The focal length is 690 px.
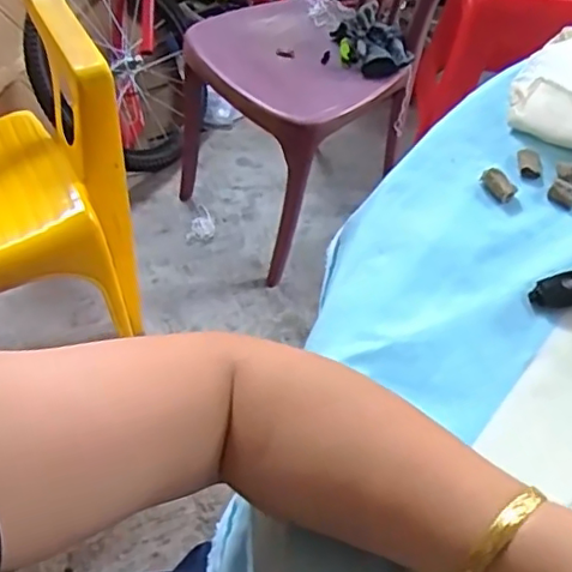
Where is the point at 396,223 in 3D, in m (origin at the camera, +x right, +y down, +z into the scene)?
(0.079, -0.045, 0.491)

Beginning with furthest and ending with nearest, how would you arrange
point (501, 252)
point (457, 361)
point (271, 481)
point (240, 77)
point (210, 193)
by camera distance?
point (210, 193)
point (240, 77)
point (501, 252)
point (457, 361)
point (271, 481)

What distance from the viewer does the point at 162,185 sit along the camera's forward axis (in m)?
1.76

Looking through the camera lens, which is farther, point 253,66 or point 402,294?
point 253,66

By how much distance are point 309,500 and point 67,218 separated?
33.91 inches

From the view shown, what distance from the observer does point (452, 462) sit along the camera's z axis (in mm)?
304

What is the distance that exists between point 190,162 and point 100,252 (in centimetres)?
73.0

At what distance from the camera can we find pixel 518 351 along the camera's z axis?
42.8 centimetres

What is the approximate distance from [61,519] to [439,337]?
238mm

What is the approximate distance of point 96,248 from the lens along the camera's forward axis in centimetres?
111.7

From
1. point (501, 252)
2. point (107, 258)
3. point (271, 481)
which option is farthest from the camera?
point (107, 258)

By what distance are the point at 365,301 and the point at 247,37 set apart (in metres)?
1.12

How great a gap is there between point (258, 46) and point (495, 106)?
0.94 m

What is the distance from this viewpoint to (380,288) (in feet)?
1.49

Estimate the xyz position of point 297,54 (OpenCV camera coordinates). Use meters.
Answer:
(0.025, -0.482, 1.404)

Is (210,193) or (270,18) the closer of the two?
(270,18)

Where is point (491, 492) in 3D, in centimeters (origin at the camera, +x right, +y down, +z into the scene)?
(8.7, 8.7, 29.7)

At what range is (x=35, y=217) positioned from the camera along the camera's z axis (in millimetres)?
1200

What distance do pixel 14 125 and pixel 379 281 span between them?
1.04 m

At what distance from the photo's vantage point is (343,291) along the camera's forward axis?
1.501 feet

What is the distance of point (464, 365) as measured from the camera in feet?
1.37

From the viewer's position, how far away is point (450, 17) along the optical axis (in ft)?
5.79

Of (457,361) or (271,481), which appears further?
(457,361)
